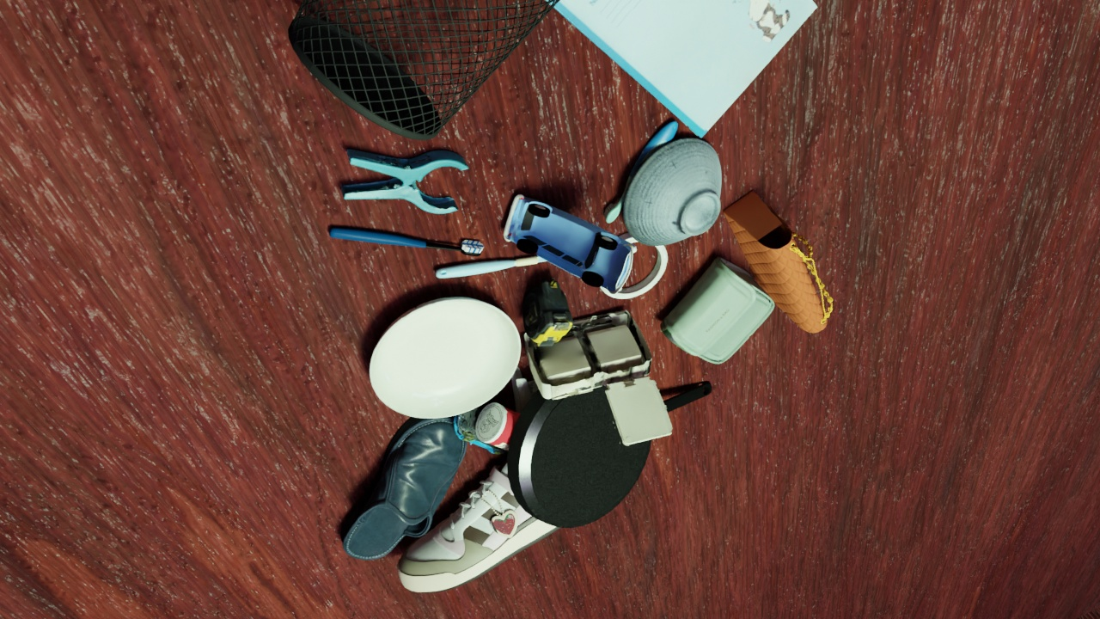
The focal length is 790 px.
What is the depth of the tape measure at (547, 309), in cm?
93.3
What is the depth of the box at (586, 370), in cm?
95.1
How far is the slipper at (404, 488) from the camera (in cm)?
104.5
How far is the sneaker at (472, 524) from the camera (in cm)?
111.4
